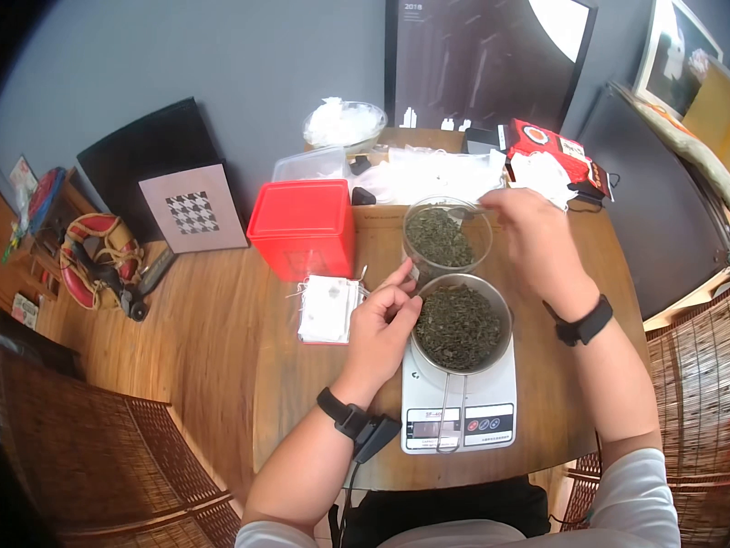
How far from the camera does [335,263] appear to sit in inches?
14.57

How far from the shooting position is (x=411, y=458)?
303mm

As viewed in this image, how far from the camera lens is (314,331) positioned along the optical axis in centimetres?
37.1

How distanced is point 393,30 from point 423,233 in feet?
2.181

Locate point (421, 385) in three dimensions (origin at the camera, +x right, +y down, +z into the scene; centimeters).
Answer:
(6.8, 14.1, 33.0)

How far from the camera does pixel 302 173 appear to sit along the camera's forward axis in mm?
463

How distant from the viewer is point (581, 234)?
42.9 centimetres

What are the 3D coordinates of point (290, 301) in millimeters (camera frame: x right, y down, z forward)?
(-112, 41, 409)

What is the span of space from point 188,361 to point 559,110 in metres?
1.772

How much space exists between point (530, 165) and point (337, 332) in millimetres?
431

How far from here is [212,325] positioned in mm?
1113

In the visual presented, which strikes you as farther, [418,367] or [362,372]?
[418,367]

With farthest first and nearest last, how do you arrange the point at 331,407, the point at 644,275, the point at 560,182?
the point at 644,275
the point at 560,182
the point at 331,407

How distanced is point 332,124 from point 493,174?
0.293 metres

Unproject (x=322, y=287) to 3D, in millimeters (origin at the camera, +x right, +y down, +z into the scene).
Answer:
(-58, 19, 383)

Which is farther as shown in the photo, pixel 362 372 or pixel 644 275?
pixel 644 275

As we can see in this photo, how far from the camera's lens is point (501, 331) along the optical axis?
0.993ft

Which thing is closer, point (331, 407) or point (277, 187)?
point (331, 407)

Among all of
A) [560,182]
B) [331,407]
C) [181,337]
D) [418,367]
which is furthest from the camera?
[181,337]

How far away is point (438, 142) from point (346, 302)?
0.400m

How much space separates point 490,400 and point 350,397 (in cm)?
17.8

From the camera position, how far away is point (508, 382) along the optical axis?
31.8cm

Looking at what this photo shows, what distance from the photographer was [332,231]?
1.061ft
